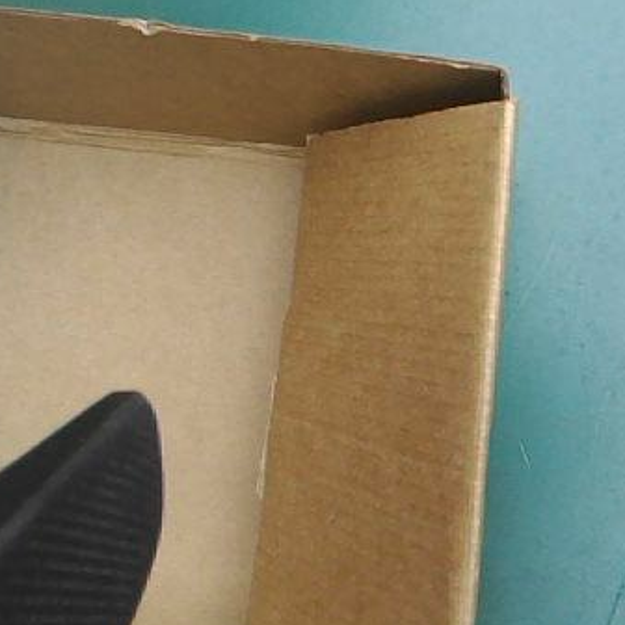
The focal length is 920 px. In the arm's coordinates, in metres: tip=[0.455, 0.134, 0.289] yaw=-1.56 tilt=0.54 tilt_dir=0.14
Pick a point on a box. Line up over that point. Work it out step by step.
Box: at (240, 227)
Going straight down, the gripper lands at: (461, 423)
Offset right in the picture ≈ -0.085 m
Offset up in the picture ≈ 0.064 m
Picture right, in the arm's axes = (cos(yaw), sin(yaw)) = (cos(-1.56), sin(-1.56)) = (0.011, -1.000)
Picture up, in the arm's axes = (-sin(yaw), cos(yaw)) = (1.000, 0.011)
Move = offset right × picture right + offset up × picture up = -0.085 × (0.011, -1.000) + 0.064 × (1.000, 0.011) = (0.063, 0.086) m
New position = tip + move = (0.455, 0.134) + (0.063, 0.086) = (0.518, 0.220) m
Distance to move = √(0.063² + 0.086²) = 0.107 m
Lined up to begin with (within 0.02 m)? 0.107 ≥ 0.02, so no
